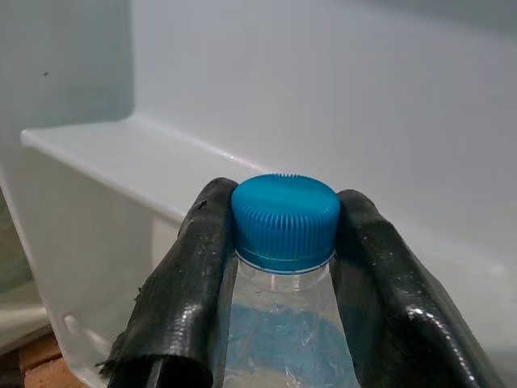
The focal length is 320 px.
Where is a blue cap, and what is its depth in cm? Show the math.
Location: (286, 214)
Opposite edges: (236, 223), (337, 223)
Span in pixels = 337 - 236 = 101 px
Actual span: about 2.6 cm
Depth = focal length * actual span / span in pixels = 320 * 2.6 / 101 = 8.2 cm
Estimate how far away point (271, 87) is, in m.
0.182
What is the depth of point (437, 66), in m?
0.139
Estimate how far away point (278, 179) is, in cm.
9.8
